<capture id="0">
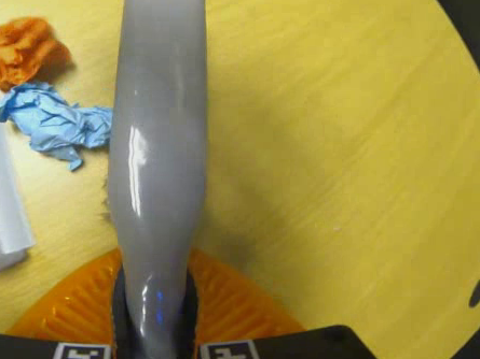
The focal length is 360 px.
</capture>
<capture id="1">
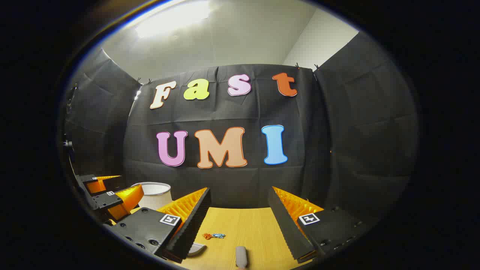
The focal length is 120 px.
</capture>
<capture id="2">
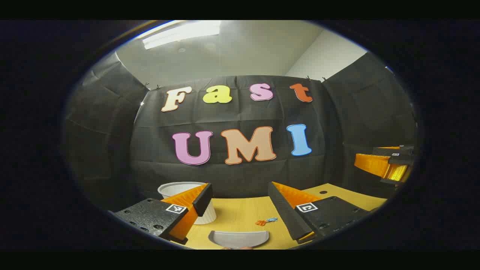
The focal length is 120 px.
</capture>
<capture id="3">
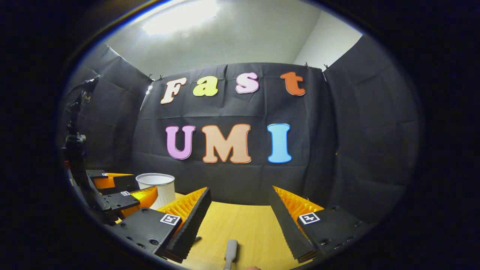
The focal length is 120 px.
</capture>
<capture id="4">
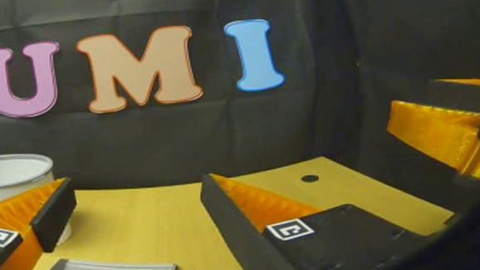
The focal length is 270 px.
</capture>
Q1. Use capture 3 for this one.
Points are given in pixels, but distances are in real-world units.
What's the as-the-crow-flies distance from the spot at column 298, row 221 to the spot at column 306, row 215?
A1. 0.009 metres

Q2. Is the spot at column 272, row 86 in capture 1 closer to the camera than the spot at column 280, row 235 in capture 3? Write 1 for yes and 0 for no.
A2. 0

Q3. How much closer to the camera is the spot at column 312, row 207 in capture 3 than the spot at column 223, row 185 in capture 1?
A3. 0.579 metres

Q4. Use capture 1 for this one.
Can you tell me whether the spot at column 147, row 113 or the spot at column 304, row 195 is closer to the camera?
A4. the spot at column 304, row 195

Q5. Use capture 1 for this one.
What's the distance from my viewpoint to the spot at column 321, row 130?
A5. 0.616 metres

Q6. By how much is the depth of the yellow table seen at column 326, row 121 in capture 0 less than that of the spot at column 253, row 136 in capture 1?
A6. 0.465 metres

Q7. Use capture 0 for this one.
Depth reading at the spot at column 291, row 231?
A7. 0.190 metres

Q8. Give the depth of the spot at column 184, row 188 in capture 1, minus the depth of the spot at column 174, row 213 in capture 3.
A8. 0.593 metres

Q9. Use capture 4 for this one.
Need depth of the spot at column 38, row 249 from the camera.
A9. 0.075 metres

